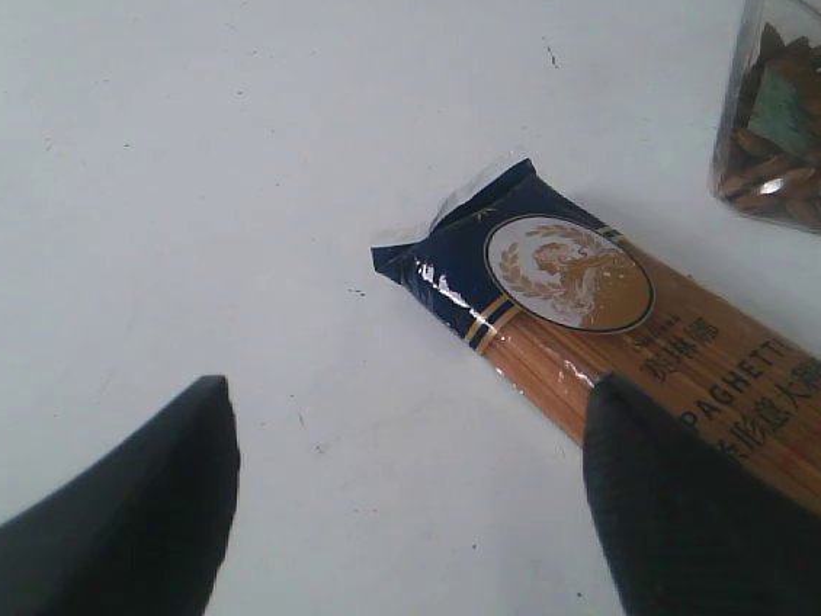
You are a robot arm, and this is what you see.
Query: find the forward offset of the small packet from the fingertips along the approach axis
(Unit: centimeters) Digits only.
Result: 15.3
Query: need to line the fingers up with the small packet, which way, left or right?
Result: right
